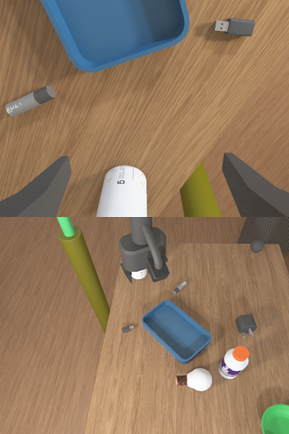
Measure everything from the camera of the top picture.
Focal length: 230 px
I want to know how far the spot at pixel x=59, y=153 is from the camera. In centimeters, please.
27 centimeters, roughly.

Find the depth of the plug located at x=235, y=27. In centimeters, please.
20 centimeters, roughly.

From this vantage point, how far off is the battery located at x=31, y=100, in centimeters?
Somewhere near 23 centimeters.

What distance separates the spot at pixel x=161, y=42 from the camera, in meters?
0.20 meters, roughly.

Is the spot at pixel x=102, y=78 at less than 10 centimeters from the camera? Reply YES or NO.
NO

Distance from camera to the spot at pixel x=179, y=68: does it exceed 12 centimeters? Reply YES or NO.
YES

